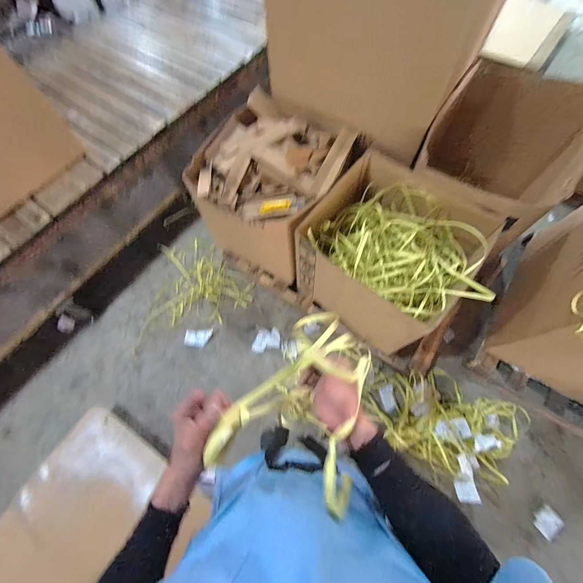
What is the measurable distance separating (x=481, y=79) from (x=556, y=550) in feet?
7.566

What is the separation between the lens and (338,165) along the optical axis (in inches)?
45.63

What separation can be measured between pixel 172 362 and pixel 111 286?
0.709 m

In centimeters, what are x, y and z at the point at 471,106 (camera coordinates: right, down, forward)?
(99.1, -101.5, 148.0)

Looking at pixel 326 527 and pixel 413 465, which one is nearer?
pixel 326 527

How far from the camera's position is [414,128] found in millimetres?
1112

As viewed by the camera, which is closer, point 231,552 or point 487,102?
point 231,552

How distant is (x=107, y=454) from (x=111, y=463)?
0.045m

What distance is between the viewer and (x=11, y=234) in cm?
119.7

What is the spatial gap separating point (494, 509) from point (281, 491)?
157.2 centimetres

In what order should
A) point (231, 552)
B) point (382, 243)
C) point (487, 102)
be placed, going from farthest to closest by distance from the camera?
point (487, 102) > point (382, 243) > point (231, 552)

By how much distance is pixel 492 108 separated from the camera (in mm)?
1422

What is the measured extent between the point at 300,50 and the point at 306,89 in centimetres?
14.3

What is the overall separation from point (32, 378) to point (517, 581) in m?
2.263

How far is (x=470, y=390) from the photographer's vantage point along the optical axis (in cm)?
142.0

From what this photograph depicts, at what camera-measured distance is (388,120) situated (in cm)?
117.3

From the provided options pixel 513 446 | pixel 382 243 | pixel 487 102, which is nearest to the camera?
pixel 382 243

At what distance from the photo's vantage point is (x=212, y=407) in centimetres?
36.3

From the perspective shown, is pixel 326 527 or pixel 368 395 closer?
pixel 326 527

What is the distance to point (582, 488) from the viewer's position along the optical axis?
50.21 inches

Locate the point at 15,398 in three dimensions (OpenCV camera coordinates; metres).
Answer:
(-1.637, 0.638, 1.601)

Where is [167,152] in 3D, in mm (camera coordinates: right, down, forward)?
(-687, -770, 1493)

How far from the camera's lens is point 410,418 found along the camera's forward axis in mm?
1322
